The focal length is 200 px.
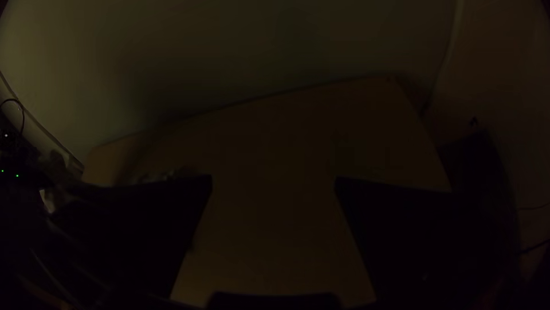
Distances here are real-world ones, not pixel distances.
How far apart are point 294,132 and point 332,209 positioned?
0.581 feet

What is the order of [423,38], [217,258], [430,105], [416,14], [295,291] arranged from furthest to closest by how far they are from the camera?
[430,105] > [423,38] > [416,14] > [217,258] > [295,291]

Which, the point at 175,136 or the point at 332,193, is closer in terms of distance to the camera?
the point at 332,193

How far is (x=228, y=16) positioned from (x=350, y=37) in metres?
0.278

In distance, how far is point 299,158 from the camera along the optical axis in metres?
0.372

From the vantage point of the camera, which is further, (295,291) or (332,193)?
(332,193)

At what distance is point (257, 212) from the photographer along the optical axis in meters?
0.329

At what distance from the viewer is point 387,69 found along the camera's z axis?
0.476 metres

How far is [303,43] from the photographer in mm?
413

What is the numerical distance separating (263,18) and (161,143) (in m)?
0.424

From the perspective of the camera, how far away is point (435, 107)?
611mm

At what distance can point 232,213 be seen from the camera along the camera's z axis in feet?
1.109

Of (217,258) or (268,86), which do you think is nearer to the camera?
(217,258)

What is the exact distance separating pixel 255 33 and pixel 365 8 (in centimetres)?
25.3

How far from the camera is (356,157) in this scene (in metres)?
0.343

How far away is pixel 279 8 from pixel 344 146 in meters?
0.303

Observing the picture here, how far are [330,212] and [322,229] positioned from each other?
3.2 centimetres

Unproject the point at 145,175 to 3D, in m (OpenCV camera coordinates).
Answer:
(-0.348, 0.121, 0.444)

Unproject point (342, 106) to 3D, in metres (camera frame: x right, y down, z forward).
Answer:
(0.153, -0.054, 0.418)

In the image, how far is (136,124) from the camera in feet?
1.838

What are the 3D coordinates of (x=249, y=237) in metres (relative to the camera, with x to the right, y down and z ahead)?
(-0.042, 0.184, 0.304)

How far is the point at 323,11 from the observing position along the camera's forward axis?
1.150 ft

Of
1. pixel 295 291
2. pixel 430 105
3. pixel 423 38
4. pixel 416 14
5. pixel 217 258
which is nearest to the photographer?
pixel 295 291
